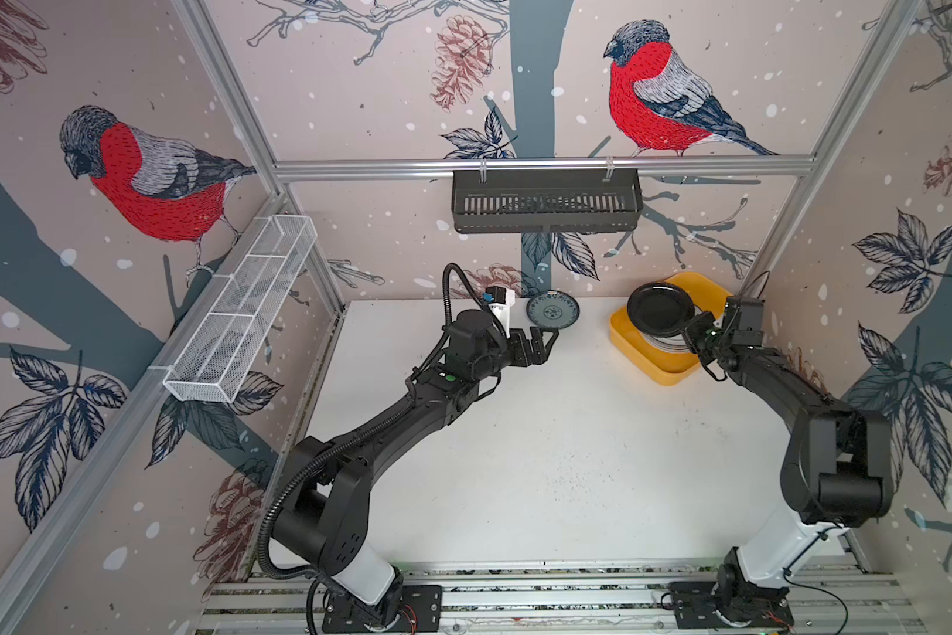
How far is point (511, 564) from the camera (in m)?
0.810
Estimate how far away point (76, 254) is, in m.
0.551
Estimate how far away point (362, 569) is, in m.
0.570
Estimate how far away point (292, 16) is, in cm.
75.5
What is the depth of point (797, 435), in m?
0.514
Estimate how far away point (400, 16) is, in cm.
76.8
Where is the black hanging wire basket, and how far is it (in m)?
(498, 204), 1.076 m
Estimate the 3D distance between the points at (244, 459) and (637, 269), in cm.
104.6
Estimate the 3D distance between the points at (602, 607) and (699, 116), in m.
0.980
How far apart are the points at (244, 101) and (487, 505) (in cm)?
93.0
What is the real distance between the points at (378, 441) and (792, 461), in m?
0.499
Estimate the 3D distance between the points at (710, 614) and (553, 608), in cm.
26.9
